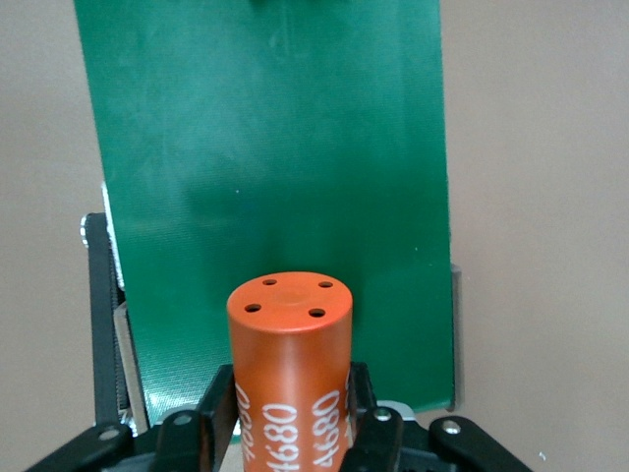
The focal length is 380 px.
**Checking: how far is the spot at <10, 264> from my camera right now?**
About 8.8 in

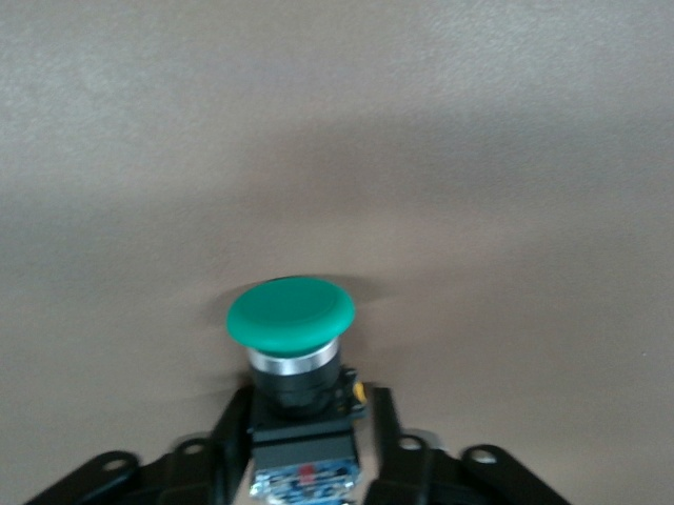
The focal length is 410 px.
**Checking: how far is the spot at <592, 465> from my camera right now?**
About 7.2 in

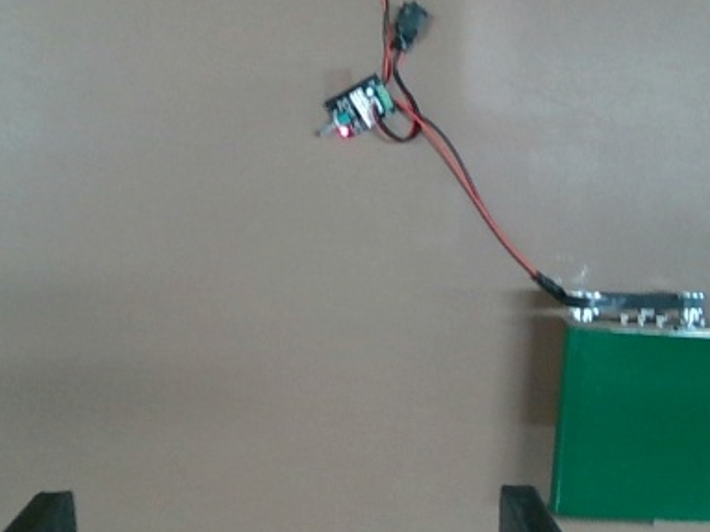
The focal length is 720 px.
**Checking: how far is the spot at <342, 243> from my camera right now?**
About 23.7 in

